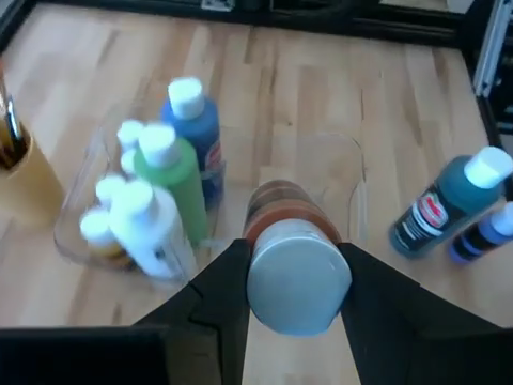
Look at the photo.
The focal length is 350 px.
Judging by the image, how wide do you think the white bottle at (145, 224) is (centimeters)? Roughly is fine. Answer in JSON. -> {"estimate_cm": 4}
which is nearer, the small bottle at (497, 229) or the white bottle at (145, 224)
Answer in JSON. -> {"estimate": "white bottle"}
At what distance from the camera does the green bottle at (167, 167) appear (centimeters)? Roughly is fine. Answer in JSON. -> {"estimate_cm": 27}
